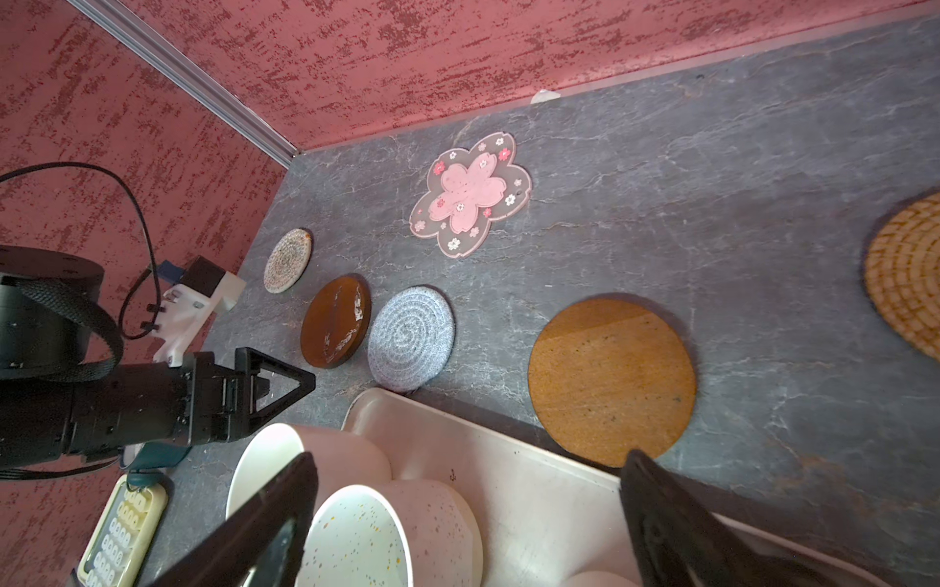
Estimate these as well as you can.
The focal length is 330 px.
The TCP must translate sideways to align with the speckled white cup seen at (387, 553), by 6.0 cm left.
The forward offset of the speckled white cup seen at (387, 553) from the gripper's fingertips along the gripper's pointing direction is 7.9 cm.
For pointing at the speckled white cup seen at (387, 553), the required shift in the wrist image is down.
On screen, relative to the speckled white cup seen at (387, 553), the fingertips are higher.
